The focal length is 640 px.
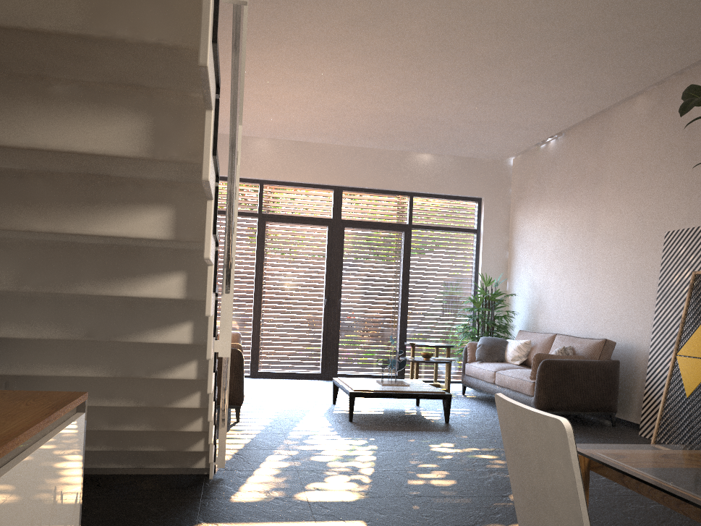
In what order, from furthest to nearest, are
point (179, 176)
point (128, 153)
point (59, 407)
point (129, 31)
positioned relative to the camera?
point (179, 176) > point (128, 153) > point (59, 407) > point (129, 31)

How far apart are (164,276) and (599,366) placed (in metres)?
5.53

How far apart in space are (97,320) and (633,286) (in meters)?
5.95

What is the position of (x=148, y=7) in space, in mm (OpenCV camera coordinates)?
(-401, -506, 1302)

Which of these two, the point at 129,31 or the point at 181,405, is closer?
the point at 129,31

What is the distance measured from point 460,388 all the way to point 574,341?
2443 millimetres

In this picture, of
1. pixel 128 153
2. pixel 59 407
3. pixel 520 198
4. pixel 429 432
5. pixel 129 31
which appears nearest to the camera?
pixel 129 31

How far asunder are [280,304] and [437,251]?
2.57 metres

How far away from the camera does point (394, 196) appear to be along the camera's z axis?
390 inches

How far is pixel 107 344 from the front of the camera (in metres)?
2.64

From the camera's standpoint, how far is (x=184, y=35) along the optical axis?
1312mm

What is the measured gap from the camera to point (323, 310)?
376 inches

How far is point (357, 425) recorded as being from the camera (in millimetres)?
6032

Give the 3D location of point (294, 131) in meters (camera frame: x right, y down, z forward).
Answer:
(-0.74, -1.75, 8.67)

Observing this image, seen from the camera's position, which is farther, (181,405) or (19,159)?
(181,405)

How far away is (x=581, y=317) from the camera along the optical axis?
7.78 m

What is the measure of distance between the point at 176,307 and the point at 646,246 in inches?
222

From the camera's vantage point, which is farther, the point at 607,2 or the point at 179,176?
the point at 607,2

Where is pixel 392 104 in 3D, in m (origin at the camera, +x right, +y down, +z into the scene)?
(0.47, -1.78, 7.33)

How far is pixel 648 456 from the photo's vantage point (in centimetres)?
197

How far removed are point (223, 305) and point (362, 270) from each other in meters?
7.08

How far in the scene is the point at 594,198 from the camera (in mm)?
7696

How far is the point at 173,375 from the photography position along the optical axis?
2681 mm
